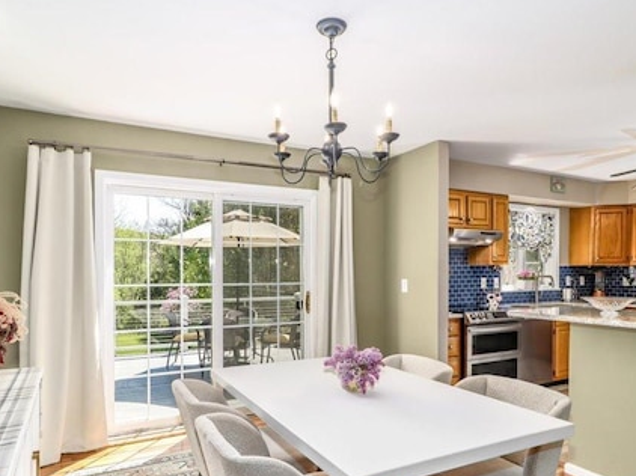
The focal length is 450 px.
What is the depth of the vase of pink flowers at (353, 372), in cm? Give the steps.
Endpoints: (324, 365), (383, 365)
Real size ≈ 27.5 cm
Size in pixels = 383 − 324 = 59 px
Distance = focal length × real size / size in pixels = 450 × 27.5 / 59 = 209.7 cm
